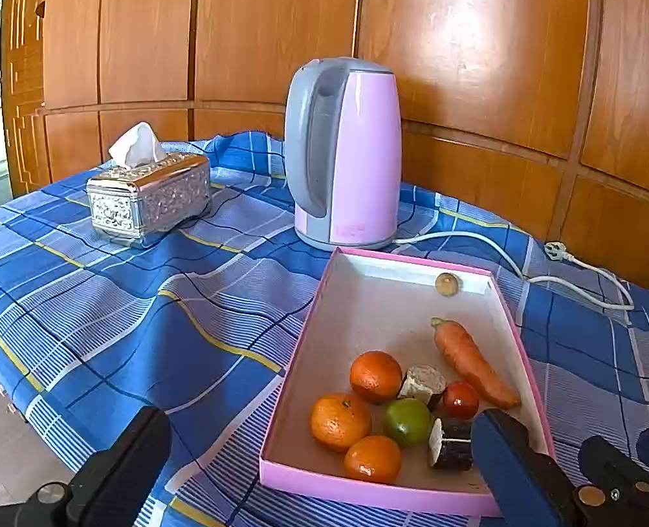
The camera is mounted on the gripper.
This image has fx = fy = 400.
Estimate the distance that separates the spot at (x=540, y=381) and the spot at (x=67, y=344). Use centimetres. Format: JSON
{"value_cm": 45.0}
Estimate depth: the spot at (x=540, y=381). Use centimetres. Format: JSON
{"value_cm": 32.6}
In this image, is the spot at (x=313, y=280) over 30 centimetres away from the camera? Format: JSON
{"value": true}
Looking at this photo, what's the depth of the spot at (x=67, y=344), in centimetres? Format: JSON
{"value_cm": 31.4}
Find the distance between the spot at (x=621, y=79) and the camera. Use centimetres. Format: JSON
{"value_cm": 44.6}
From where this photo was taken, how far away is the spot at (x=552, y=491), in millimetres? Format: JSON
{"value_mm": 68}
